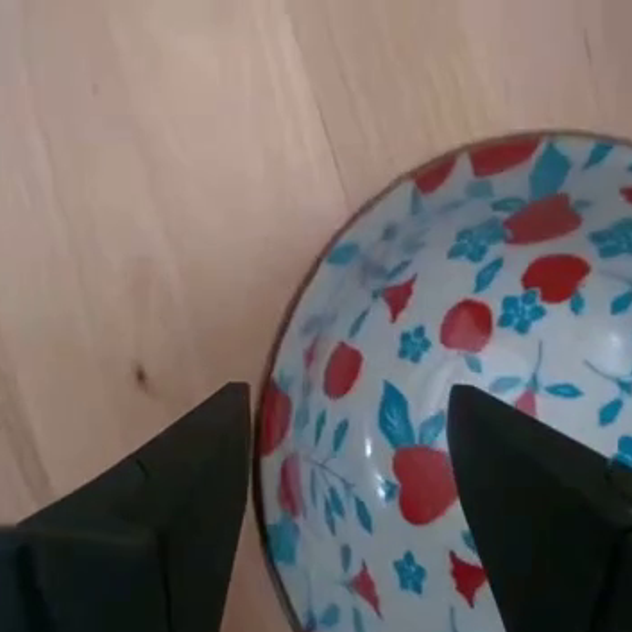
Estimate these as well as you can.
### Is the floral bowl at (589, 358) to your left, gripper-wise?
Nope.

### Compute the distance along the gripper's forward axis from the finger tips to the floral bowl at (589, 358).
1.6 inches.

